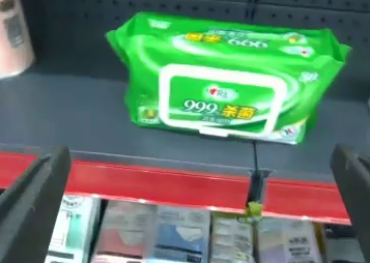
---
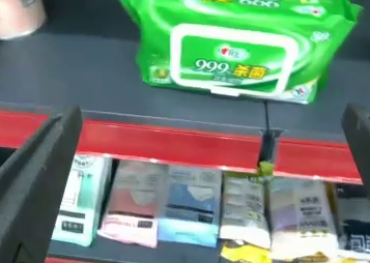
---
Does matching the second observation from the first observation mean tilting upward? no
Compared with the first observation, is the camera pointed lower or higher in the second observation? lower
